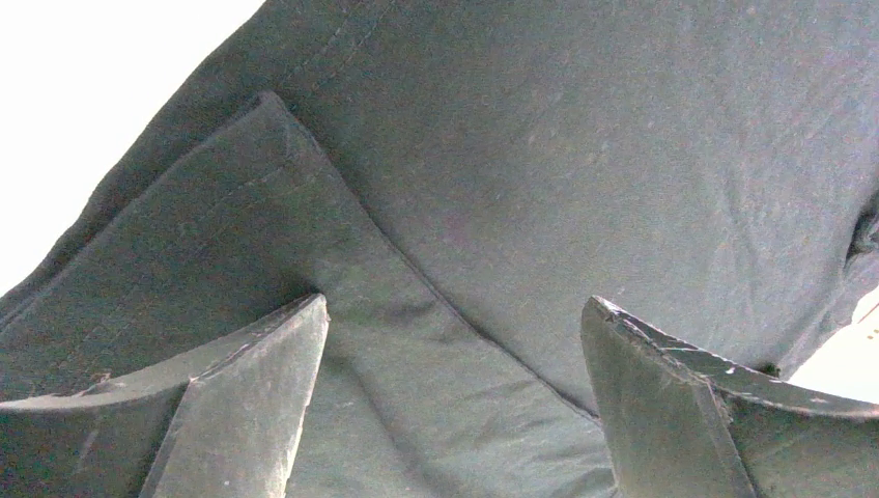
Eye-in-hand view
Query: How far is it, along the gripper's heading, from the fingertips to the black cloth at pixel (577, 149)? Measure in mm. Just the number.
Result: 55
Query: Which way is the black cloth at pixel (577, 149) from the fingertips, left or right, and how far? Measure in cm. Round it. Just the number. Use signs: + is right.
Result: 5
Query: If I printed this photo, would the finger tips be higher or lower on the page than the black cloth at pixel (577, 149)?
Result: lower
